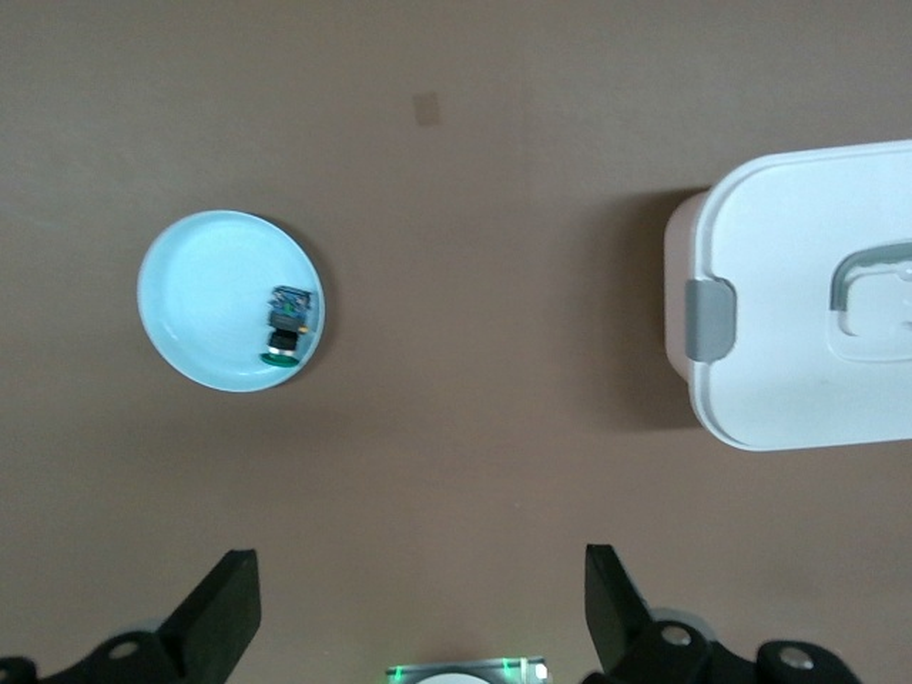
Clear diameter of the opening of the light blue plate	17.6 cm
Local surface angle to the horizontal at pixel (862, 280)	3 degrees
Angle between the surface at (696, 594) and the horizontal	0 degrees
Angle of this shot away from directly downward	13 degrees
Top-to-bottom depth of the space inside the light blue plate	1.6 cm
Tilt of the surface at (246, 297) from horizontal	1 degree
